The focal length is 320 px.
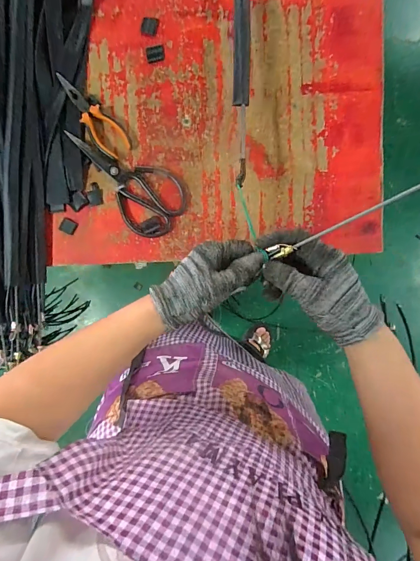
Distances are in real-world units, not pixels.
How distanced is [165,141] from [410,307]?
3.714 feet

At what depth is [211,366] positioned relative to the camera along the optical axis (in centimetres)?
48.9

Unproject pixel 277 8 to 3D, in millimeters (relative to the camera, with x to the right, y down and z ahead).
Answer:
(109, -435, 518)

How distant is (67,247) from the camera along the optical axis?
0.561 metres

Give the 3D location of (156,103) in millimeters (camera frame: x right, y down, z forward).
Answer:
(-90, -295, 539)

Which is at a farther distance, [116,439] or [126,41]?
[126,41]

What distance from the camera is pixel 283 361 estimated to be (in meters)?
1.285

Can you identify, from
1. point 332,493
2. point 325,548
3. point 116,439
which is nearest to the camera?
point 325,548

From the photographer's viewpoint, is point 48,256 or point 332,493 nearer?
point 332,493

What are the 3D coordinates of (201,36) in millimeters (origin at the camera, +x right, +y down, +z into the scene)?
(-14, -399, 529)

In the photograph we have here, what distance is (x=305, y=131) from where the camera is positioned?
0.529 m

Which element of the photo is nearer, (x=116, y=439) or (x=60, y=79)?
(x=116, y=439)

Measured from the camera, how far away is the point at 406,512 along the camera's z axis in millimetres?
301

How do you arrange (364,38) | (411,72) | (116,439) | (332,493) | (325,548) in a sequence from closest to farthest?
(325,548), (116,439), (332,493), (364,38), (411,72)

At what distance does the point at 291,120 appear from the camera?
0.528 m

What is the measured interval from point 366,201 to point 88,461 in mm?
526

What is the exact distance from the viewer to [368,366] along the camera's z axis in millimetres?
305

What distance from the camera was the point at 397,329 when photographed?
1.233 m

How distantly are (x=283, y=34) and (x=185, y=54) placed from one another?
0.160m

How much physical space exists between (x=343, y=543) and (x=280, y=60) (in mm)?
620

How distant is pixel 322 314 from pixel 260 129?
1.195 feet

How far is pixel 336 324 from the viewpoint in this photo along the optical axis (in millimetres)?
296

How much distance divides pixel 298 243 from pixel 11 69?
1.790 ft
